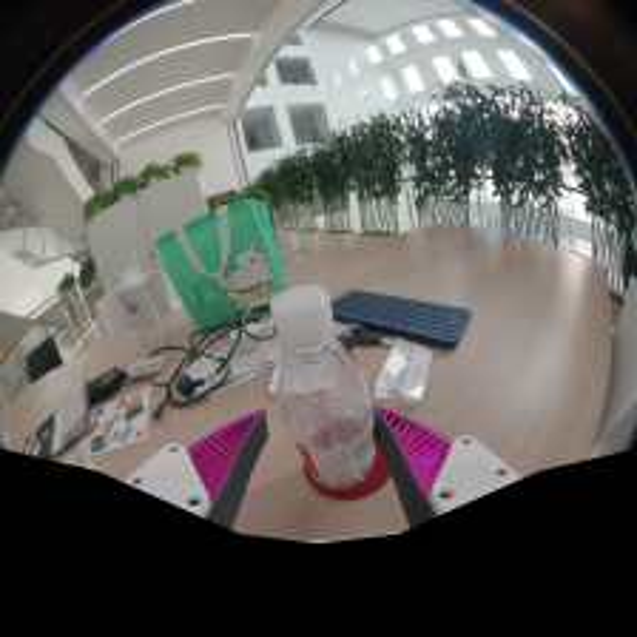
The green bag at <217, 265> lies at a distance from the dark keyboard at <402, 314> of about 379 millimetres.
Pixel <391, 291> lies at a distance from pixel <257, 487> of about 468 millimetres.
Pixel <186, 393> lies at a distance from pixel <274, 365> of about 150 millimetres.
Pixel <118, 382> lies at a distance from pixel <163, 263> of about 291 millimetres.
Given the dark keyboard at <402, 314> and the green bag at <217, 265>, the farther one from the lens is the green bag.
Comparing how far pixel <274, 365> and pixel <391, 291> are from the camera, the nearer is pixel <274, 365>.
